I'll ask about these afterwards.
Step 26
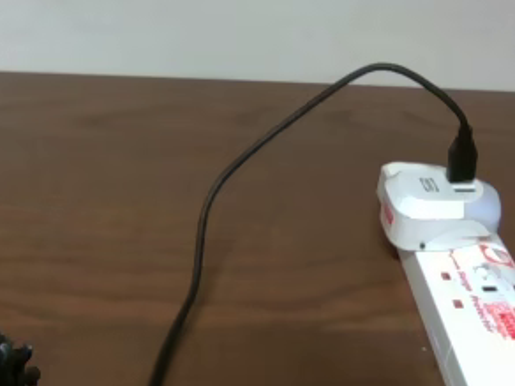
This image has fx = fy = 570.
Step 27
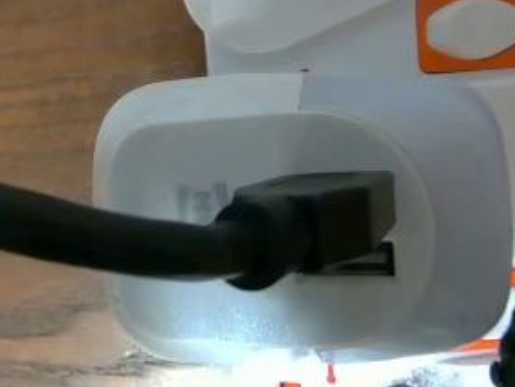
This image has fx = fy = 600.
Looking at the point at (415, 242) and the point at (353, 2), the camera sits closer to the point at (415, 242).
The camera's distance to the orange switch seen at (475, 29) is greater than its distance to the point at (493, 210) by 2.5 centimeters.
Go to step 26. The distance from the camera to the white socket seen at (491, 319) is 29.3 centimeters.
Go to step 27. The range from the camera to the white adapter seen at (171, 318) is 10.2 centimeters.
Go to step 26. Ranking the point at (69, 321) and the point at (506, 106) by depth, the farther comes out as the point at (506, 106).
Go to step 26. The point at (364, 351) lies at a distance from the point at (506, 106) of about 38.6 centimeters.
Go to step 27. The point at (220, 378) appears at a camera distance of 16.5 centimeters.
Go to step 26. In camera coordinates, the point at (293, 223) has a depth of 40.5 centimeters.
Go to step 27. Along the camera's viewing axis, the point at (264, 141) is 9.0 centimeters out.
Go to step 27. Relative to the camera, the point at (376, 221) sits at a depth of 7.1 centimeters.
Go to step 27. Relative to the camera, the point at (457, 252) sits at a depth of 9.0 centimeters.
